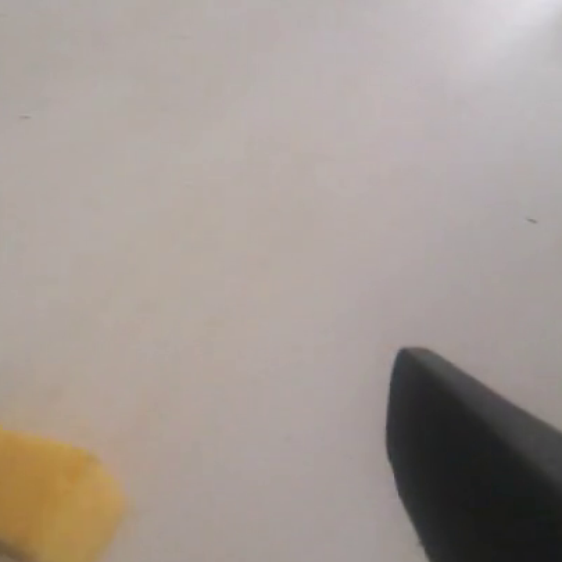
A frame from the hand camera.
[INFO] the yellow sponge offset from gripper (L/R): Left: 2.1 inches
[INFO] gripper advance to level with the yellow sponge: 3.2 inches
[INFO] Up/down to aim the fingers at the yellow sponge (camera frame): Down
